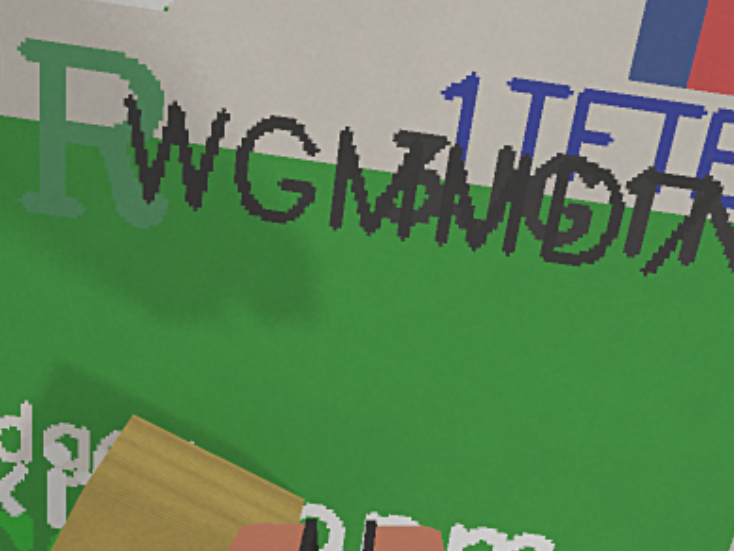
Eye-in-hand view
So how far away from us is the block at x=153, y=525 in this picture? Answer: 10.7 cm
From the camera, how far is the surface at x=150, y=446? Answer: 11.8 cm
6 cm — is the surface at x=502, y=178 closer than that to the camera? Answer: no
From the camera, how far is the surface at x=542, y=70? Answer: 10.0 cm
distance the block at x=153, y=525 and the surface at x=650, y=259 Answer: 7.6 cm
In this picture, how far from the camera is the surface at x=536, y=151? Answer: 10.4 cm
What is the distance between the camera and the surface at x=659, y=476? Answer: 12.0 cm
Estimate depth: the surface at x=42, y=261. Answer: 11.4 cm
